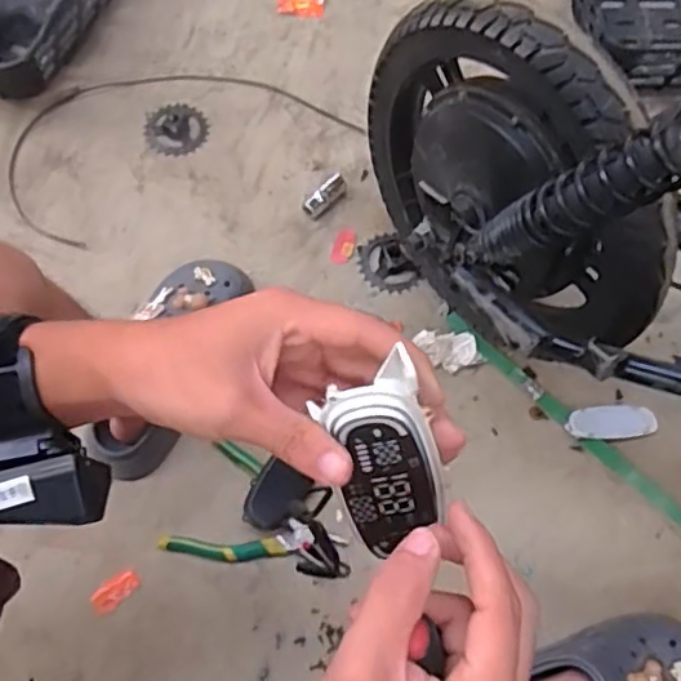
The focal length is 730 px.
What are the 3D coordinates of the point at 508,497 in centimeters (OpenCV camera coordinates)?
(19.6, 18.2, 84.4)

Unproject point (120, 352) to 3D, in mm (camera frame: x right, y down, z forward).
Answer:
(-100, 6, 329)

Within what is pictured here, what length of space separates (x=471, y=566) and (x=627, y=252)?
41.9 cm

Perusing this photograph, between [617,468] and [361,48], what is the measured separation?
699 mm

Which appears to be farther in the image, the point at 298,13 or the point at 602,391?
the point at 298,13

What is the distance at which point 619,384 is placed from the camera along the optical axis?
89.4cm

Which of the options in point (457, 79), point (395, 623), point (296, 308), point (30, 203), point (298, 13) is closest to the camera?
point (395, 623)

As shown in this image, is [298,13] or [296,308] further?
[298,13]

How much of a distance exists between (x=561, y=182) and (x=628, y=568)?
490mm

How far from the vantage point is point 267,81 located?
105.4 centimetres

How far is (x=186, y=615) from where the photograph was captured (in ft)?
2.542

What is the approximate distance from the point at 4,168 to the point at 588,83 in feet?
2.468

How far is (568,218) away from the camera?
52.9 cm

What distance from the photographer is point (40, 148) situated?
97.8 cm

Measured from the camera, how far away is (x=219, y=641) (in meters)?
0.766

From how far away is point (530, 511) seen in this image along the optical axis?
0.840 metres

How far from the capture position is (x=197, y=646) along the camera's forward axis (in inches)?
30.12

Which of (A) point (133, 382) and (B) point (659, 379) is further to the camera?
(B) point (659, 379)

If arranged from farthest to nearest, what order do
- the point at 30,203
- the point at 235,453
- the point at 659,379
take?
the point at 30,203 → the point at 235,453 → the point at 659,379

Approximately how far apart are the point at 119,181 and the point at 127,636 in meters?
0.569

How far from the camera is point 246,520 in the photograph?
0.780 m

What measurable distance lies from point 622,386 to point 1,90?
91.8cm

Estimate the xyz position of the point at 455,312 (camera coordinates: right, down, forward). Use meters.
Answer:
(0.143, -0.034, 0.897)
